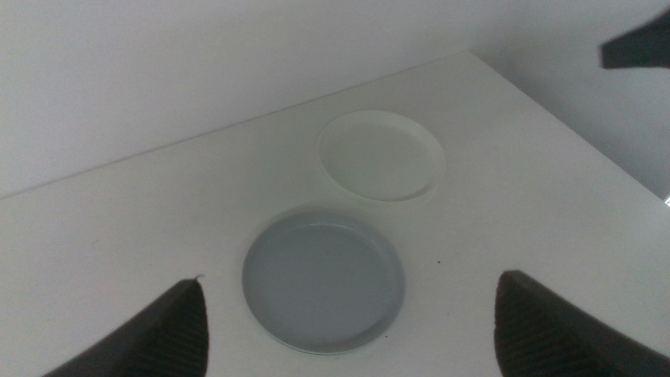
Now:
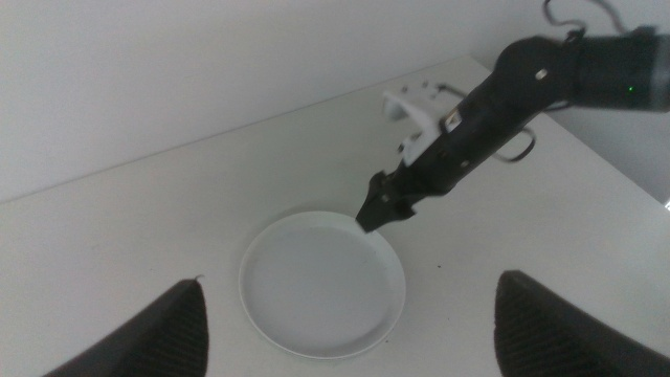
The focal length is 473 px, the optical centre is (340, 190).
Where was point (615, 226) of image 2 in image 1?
[614, 222]
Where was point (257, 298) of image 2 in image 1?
[258, 296]
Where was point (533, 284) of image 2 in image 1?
on the gripper
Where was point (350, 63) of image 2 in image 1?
[349, 60]
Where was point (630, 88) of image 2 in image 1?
moved
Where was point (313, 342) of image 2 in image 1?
[314, 339]
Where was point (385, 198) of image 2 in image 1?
moved
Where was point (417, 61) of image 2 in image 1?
[416, 58]
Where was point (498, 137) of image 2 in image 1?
moved
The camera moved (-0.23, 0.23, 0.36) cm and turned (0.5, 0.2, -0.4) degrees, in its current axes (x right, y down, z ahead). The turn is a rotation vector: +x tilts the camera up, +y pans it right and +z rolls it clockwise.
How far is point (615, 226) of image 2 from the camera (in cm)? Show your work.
In image 1: (614, 222)
Lens distortion: small
Without the rotation = (614, 222) rotated by (-0.5, -0.2, 0.4) degrees = (612, 228)
Parallax in x = 612 - 615 = -3 px, too small to triangulate
Estimated depth ~ 64.9 cm
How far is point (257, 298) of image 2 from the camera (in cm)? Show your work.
In image 1: (258, 296)
Lens distortion: small
Without the rotation = (258, 296) rotated by (-0.5, -0.2, 0.4) degrees = (255, 300)
Parallax in x = 255 - 257 = -2 px, too small to triangulate
Estimated depth ~ 53.2 cm
